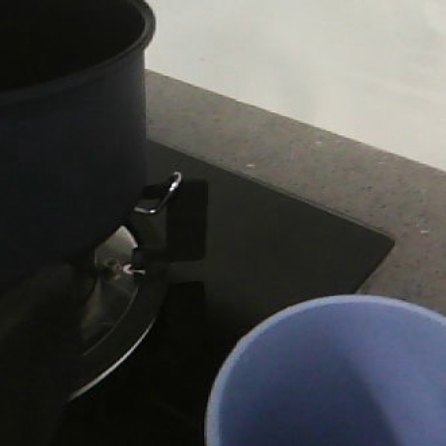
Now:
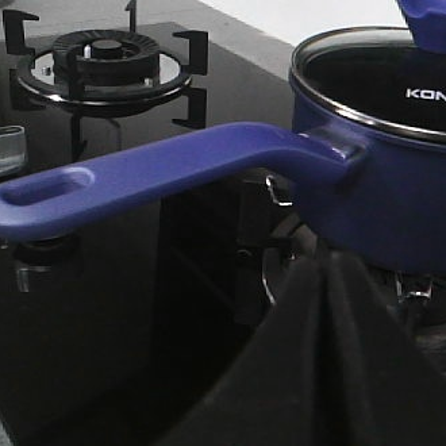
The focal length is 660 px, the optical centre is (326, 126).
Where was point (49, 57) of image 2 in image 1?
out of view
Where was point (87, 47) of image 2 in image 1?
out of view
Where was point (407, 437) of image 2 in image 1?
on the gripper
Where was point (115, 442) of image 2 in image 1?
out of view
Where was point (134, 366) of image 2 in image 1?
out of view
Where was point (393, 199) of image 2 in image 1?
out of view
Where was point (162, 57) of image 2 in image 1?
out of view
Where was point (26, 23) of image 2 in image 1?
out of view
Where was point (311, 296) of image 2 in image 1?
on the gripper
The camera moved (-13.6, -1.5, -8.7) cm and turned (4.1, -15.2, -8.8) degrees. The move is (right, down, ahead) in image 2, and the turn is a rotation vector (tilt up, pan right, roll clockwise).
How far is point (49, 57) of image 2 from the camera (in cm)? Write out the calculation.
In image 1: out of view, so can't triangulate
Depth ≈ 71.4 cm
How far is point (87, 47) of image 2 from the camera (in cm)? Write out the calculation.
In image 1: out of view, so can't triangulate
Depth ≈ 69.8 cm
